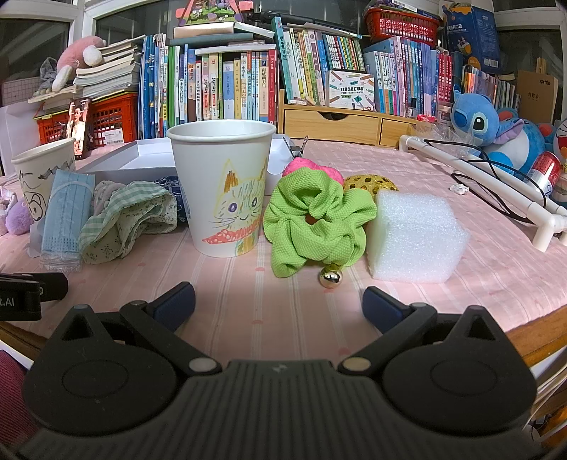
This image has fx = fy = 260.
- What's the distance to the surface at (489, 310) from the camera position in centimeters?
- 13.6 cm
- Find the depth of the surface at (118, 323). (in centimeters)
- 7.3 cm
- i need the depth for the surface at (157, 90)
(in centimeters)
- 53.9 cm
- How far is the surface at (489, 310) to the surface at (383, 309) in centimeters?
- 10.6 cm
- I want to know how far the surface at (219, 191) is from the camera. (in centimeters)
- 15.8 cm
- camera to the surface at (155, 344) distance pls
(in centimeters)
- 6.2 cm
